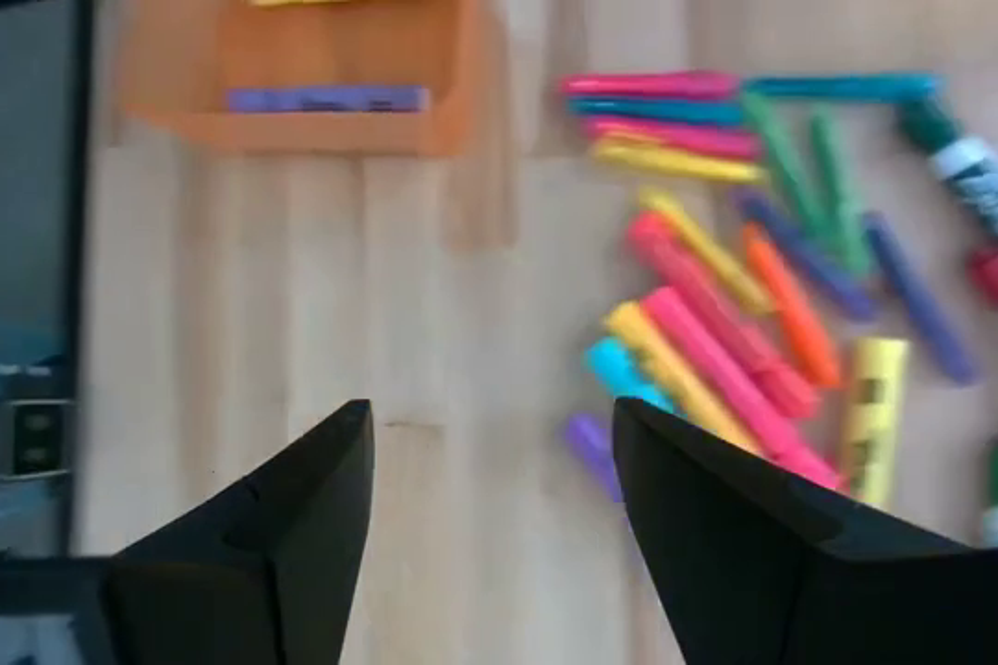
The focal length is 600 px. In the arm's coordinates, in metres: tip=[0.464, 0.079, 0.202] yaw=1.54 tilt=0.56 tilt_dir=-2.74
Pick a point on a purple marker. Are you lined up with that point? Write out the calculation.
Purple marker: at (827, 276)
Going straight down, the gripper lands at: (569, 423)
Error right in the image: about 0.122 m
Error up in the image: about 0.069 m
Image right, in the arm's axes = (cos(yaw), sin(yaw)) = (cos(1.54), sin(1.54)) = (0.031, 1.000)
Image up, in the arm's axes = (-sin(yaw), cos(yaw)) = (-1.000, 0.031)
Move = error right * image right + error up * image up = 0.122 * (0.031, 1.000) + 0.069 * (-1.000, 0.031) = (-0.065, 0.124) m
Goal = tip + move = (0.464, 0.079) + (-0.065, 0.124) = (0.399, 0.203) m
Distance to move = sqrt((-0.065)^2 + 0.124^2) = 0.140 m
Lined up (within 0.02 m)? 0.140 >= 0.02, so no
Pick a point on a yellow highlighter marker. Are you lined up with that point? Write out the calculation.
Yellow highlighter marker: at (740, 283)
Going straight down, the gripper lands at: (569, 423)
Error right in the image: about 0.083 m
Error up in the image: about 0.067 m
Image right, in the arm's axes = (cos(yaw), sin(yaw)) = (cos(1.54), sin(1.54)) = (0.031, 1.000)
Image up, in the arm's axes = (-sin(yaw), cos(yaw)) = (-1.000, 0.031)
Move = error right * image right + error up * image up = 0.083 * (0.031, 1.000) + 0.067 * (-1.000, 0.031) = (-0.064, 0.085) m
Goal = tip + move = (0.464, 0.079) + (-0.064, 0.085) = (0.400, 0.164) m
Distance to move = sqrt((-0.064)^2 + 0.085^2) = 0.106 m
Lined up (within 0.02 m)? 0.106 >= 0.02, so no
